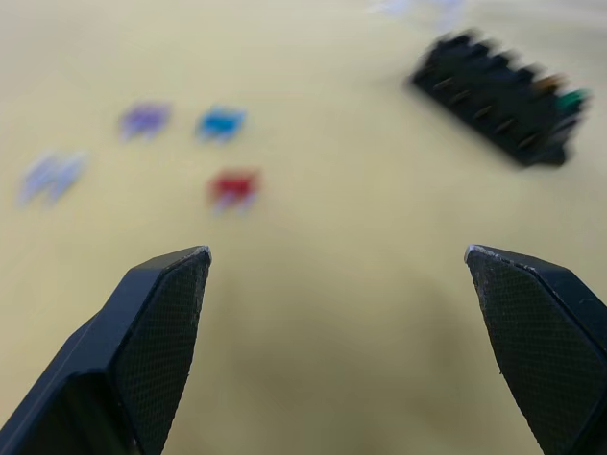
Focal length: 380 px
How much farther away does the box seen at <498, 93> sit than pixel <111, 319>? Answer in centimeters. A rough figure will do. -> 15 cm
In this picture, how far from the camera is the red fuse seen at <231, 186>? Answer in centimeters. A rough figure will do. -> 17 cm
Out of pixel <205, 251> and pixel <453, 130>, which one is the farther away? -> pixel <453, 130>
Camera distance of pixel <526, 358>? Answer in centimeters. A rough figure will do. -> 8 cm
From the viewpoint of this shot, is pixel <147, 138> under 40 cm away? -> yes
